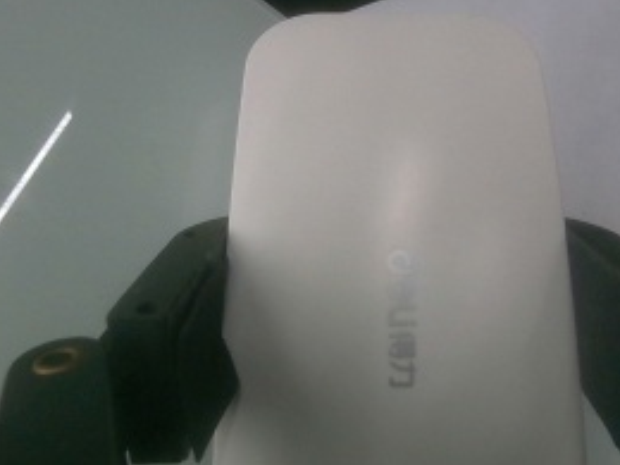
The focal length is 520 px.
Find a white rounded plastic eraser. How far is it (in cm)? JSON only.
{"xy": [399, 311], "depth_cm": 8.1}
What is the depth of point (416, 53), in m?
0.10
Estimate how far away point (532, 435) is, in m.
0.08
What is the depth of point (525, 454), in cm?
7.7
